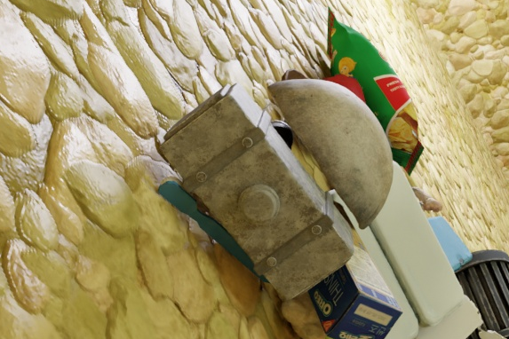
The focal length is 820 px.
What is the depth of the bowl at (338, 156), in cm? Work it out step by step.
Edge pixels: (270, 84), (371, 223)
Actual size: about 18.1 cm
Apparent size = sqrt((371 - 270)^2 + (223 - 84)^2) = 172 px
Depth = focal length * actual size / apparent size = 820 * 18.1 / 172 = 86.3 cm
